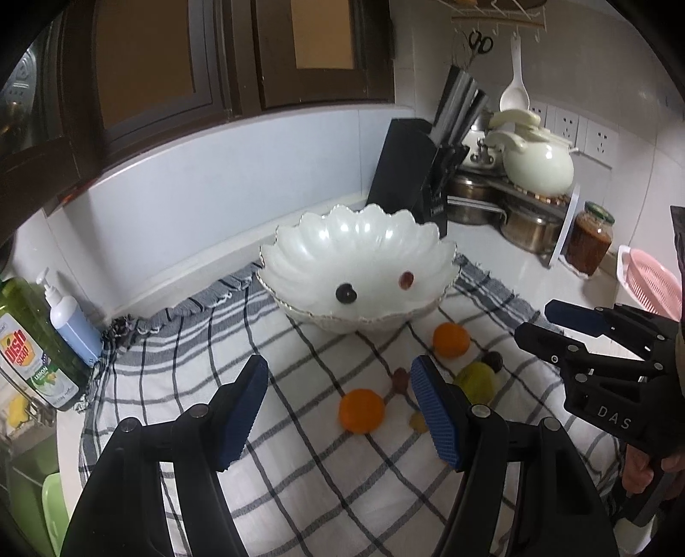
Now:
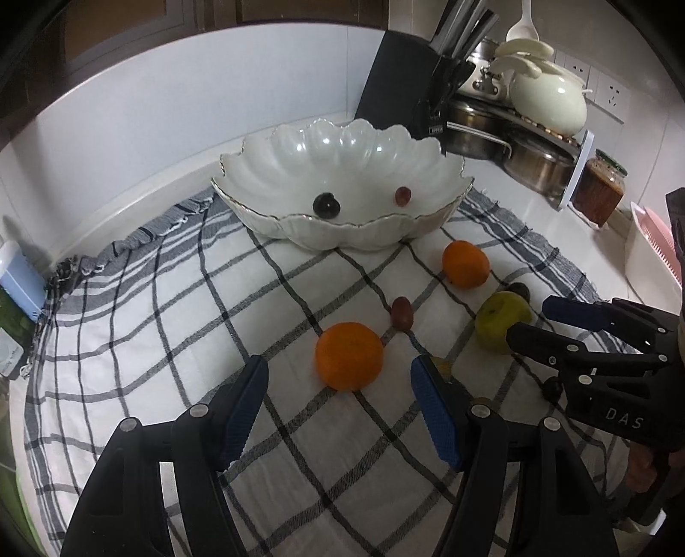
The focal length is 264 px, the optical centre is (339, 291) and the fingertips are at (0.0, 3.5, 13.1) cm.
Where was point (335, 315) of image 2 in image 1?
[353, 381]
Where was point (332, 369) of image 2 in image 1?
[350, 419]
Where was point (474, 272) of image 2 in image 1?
[457, 345]
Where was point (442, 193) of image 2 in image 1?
[438, 276]
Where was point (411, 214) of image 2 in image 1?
[409, 306]
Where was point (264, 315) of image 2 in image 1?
[302, 380]
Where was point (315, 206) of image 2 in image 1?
[337, 294]
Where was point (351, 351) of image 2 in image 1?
[363, 409]
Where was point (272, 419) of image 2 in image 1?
[308, 450]
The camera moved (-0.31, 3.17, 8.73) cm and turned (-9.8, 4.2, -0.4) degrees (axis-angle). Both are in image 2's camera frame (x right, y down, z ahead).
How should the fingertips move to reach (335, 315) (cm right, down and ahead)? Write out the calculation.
In image 1: (353, 381)
Lens distortion: too large to triangulate
Depth ~ 20.9 cm
Right of the camera = (x - centre x) * depth / focal length = (335 - 339) * 20.9 / 264 = -0.3 cm
Down from the camera = (y - centre y) * depth / focal length = (315 - 291) * 20.9 / 264 = 1.9 cm
Offset = (right, down, depth) - fingertips = (-0.3, 1.9, 20.9) - (0.0, 3.5, 13.1) = (-0.3, -1.6, 7.8) cm
Is that point where the fingertips would close? no
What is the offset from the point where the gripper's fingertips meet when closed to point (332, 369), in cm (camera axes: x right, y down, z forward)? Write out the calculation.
In image 1: (350, 419)
Lens distortion: small
Without the rotation = (350, 419) rotated by (9.8, -4.2, 0.4) degrees = (330, 367)
Shift in x = 330 - 332 = -2 px, too small to triangulate
Depth ~ 15.4 cm
Right of the camera ~ -0.5 cm
Down from the camera ~ 4.7 cm
Offset = (right, down, depth) - fingertips = (-0.5, 4.7, 15.4) - (0.0, 3.5, 13.1) = (-0.5, 1.2, 2.3) cm
Is that point where the fingertips would close? no
